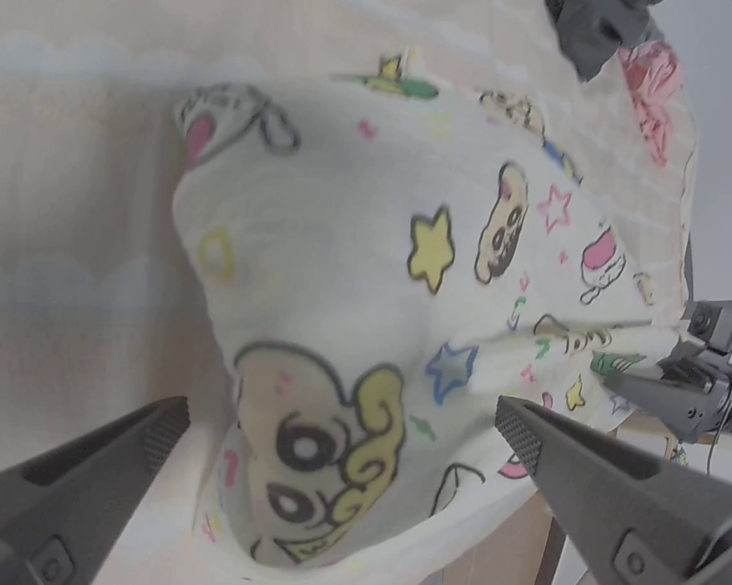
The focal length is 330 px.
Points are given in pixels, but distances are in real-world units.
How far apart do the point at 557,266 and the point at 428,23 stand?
0.155 meters

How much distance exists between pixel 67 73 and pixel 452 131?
0.130m

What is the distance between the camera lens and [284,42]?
0.107 m

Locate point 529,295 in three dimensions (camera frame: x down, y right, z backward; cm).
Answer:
(0.3, 7.3, -14.0)

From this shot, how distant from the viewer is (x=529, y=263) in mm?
137

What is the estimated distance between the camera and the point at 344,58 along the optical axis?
0.124m

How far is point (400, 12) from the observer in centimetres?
14.2

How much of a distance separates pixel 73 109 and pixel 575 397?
0.856 feet

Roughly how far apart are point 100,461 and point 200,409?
4.3 centimetres

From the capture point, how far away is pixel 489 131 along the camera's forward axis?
0.377ft

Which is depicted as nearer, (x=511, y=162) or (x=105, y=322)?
(x=105, y=322)

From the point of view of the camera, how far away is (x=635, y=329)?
7.00 inches

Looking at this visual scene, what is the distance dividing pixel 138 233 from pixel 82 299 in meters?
0.025

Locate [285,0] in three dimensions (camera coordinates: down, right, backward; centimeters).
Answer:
(-12.5, -3.3, -10.6)

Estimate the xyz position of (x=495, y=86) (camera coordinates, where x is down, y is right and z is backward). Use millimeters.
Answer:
(-135, 90, -188)

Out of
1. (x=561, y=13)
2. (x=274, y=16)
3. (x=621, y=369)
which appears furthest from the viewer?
(x=561, y=13)

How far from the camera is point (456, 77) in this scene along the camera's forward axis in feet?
0.543

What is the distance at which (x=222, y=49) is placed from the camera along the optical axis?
9.3 centimetres

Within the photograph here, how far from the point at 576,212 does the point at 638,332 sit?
98mm

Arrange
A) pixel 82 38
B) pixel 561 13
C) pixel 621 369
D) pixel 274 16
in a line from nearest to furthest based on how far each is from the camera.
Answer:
pixel 82 38 < pixel 274 16 < pixel 621 369 < pixel 561 13

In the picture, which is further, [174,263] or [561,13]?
[561,13]

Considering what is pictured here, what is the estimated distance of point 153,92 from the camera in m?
0.081

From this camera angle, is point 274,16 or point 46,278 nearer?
point 46,278
